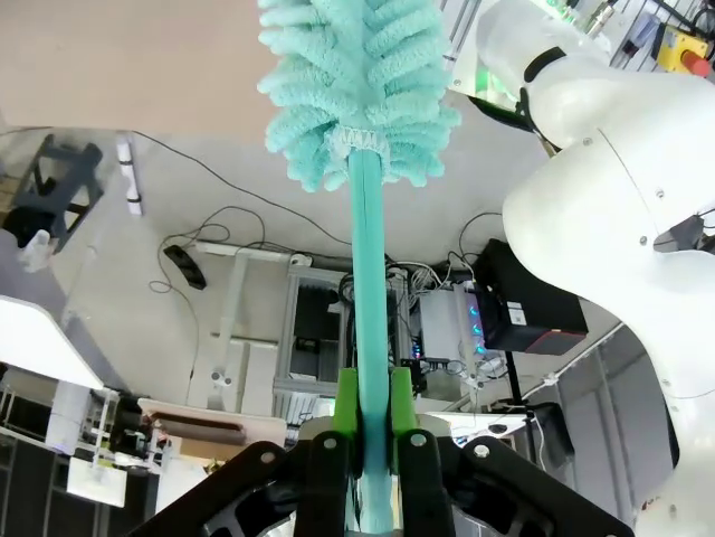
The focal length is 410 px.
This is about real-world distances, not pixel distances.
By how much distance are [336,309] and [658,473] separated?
98.33 inches

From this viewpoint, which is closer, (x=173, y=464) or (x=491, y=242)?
(x=491, y=242)

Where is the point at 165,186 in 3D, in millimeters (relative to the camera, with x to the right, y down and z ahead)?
(-906, -411, 1682)

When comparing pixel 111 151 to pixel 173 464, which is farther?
pixel 173 464

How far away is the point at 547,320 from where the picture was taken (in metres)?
1.70

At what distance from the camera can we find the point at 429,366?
1984mm

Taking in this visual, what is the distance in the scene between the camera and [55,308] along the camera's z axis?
251.9 cm

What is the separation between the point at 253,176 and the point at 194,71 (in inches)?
50.37

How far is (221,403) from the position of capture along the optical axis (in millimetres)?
1559

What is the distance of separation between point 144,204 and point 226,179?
0.49 m

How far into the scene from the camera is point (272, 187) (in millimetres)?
1709

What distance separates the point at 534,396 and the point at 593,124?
372.9 cm

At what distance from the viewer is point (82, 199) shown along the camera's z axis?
1.58m

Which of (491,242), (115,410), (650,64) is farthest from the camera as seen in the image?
(115,410)

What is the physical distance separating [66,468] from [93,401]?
91.01 inches

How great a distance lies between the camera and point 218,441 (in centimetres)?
163.2

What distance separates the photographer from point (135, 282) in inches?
89.80

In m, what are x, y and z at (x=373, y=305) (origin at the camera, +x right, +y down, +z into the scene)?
(0.003, 0.009, 0.124)

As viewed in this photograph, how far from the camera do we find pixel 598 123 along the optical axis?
0.29 metres

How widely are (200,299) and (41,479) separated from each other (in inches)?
223.47

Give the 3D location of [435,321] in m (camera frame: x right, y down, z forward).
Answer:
(0.369, 0.234, 2.051)

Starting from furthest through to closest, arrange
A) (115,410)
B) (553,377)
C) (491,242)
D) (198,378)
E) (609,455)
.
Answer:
(115,410), (198,378), (553,377), (609,455), (491,242)

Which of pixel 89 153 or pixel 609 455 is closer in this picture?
pixel 89 153
